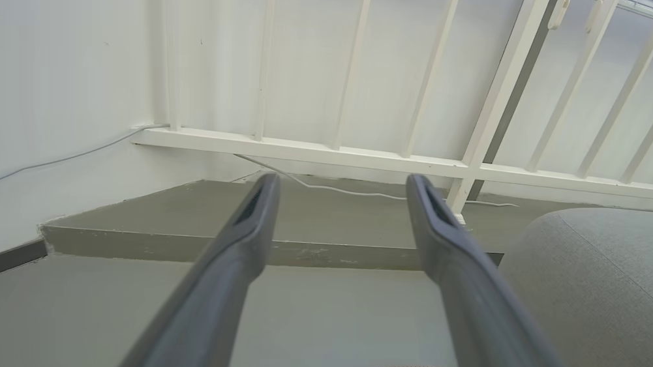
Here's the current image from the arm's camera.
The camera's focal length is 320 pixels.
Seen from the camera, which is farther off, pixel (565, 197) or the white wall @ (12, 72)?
pixel (565, 197)
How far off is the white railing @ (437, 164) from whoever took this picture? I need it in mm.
842 millimetres
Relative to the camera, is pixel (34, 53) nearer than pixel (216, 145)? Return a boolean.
true
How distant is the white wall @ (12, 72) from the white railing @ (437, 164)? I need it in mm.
897 millimetres
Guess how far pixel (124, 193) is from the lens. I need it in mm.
768 millimetres
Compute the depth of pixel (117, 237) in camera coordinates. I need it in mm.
695 millimetres
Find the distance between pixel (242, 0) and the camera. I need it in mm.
724 millimetres
